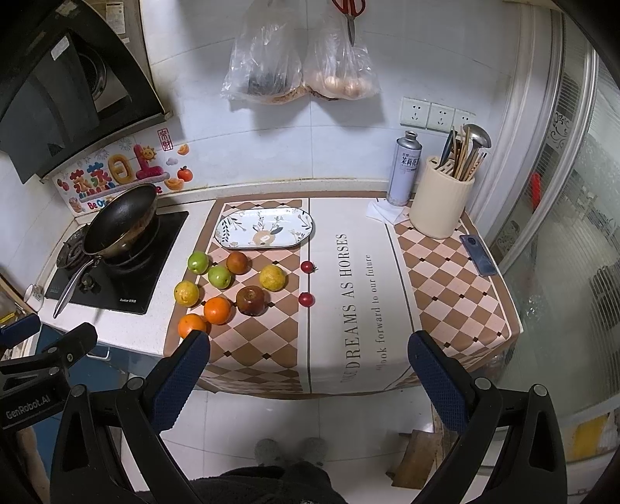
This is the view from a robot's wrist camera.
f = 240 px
Input: Pick the larger one by real-world size: the brown apple seen at 250,298 or the oval patterned plate seen at 257,228.
Output: the oval patterned plate
Input: As the camera sees it, how much left or right, up or down, and forward or back does the black wok seen at 119,223 need to travel to get to the oval patterned plate seen at 257,228?
Output: right by 0.517m, down by 0.042m and forward by 0.033m
Input: Horizontally speaking, does the spray can seen at 407,147 need to move left or right to be in the middle of the image?
Output: left
Input: What horizontal direction, left or right, takes the brown apple seen at 250,298 to the spray can seen at 407,147 in this picture?
Output: right
Input: Does the spray can seen at 407,147 need to move down or up in the image so that it reaches the oval patterned plate seen at 257,228?
Output: down
Input: From what you can see on screen, is the spray can seen at 407,147 up or down from the brown apple seen at 250,298?
Output: up
